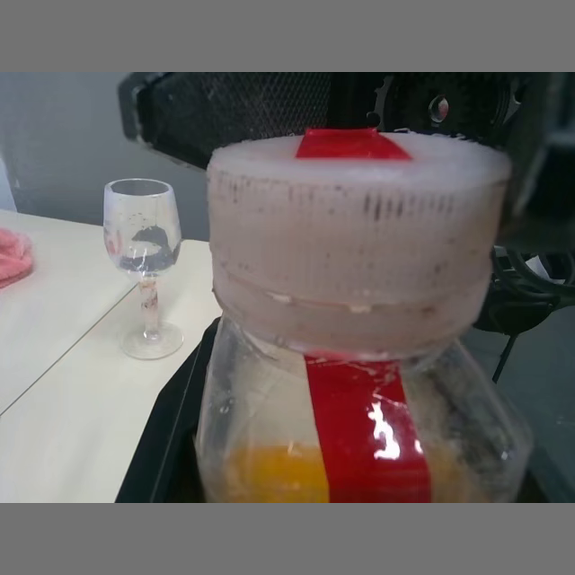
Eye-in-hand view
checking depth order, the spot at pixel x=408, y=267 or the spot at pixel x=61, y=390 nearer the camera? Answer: spot at pixel x=408, y=267
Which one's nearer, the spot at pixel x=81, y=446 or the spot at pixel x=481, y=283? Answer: spot at pixel x=481, y=283
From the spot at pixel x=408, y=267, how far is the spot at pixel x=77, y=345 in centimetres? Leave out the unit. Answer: 39.9
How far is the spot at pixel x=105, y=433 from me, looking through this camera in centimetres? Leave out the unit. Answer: 28.6
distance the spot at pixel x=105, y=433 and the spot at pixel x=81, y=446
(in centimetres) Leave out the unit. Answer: 1.9
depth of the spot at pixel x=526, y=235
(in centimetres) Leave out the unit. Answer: 5.5
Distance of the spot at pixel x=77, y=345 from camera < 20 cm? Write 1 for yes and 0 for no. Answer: 0
